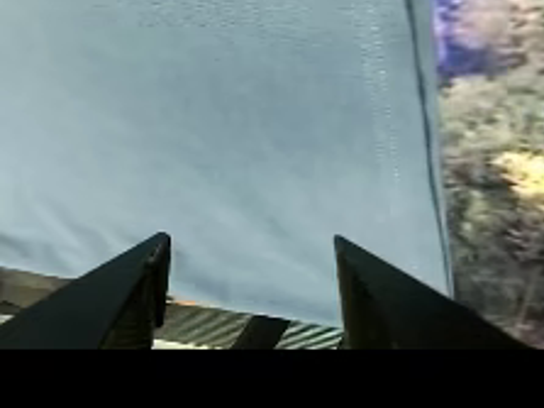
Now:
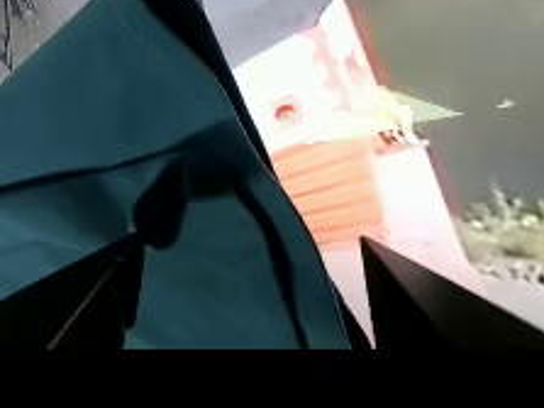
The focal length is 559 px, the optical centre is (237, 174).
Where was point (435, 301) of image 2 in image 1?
on the gripper
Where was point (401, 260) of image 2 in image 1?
on the gripper
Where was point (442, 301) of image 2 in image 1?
on the gripper
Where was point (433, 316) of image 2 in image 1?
on the gripper
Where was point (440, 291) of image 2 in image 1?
on the gripper
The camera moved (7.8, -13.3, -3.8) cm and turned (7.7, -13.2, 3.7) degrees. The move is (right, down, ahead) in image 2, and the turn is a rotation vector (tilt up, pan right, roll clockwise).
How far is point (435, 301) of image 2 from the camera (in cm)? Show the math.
In image 1: it moves with the camera, so can't triangulate
Depth by eye: about 11.9 cm
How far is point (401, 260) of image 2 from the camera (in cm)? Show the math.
In image 1: it moves with the camera, so can't triangulate
Depth by eye: about 14.4 cm
